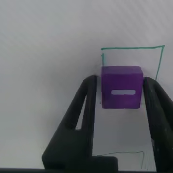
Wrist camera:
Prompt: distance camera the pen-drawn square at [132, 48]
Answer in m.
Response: 0.113

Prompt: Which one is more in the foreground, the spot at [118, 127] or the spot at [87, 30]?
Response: spot at [87, 30]

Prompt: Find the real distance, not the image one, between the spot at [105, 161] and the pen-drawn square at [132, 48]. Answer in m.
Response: 0.082

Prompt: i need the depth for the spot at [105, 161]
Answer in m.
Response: 0.062

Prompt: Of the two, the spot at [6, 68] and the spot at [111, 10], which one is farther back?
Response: spot at [6, 68]

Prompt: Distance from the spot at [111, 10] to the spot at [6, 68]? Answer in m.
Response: 0.093

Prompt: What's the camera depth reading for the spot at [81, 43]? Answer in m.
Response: 0.116

